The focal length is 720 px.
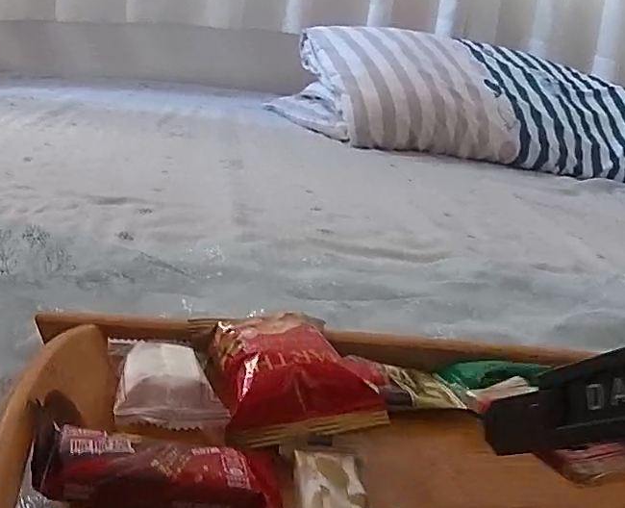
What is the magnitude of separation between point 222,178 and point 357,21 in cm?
97.2

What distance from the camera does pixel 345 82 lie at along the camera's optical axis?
1.16 meters

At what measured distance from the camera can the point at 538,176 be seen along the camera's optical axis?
3.849 ft

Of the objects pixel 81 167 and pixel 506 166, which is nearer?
pixel 81 167

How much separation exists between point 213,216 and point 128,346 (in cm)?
29.1

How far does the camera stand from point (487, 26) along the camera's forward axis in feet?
5.33

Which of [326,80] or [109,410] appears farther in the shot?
[326,80]

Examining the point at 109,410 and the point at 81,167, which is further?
the point at 81,167

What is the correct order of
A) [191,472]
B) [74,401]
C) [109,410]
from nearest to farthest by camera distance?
[191,472], [74,401], [109,410]

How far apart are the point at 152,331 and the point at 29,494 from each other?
13.2 centimetres

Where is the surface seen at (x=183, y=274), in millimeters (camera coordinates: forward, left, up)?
(431, 78, -12)

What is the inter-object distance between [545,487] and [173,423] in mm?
152

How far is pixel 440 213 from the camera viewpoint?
2.537ft

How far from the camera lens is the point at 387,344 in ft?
1.12

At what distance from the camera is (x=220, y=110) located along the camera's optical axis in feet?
4.16

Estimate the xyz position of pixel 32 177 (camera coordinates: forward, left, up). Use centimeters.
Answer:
(65.4, 26.6, 8.0)

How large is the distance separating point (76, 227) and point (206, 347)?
0.25 meters

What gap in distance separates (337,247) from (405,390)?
244 mm

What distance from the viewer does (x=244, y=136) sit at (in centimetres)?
102.8

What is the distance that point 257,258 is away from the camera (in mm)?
485

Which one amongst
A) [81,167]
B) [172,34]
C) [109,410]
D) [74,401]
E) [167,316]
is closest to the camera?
[74,401]

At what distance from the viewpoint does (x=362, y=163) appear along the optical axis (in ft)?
3.22

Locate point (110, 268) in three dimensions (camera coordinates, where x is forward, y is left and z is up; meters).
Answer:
(0.400, 0.115, -0.007)
